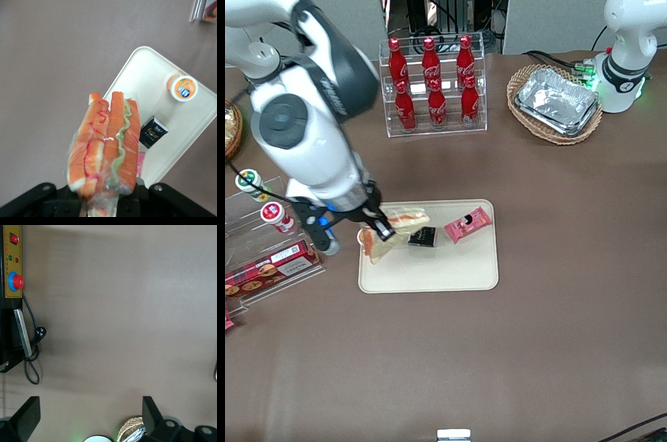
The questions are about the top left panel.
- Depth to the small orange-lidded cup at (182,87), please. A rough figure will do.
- 348 millimeters
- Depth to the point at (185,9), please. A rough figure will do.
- 386 millimeters
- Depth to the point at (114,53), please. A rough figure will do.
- 438 millimeters
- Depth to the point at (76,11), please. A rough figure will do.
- 431 millimeters
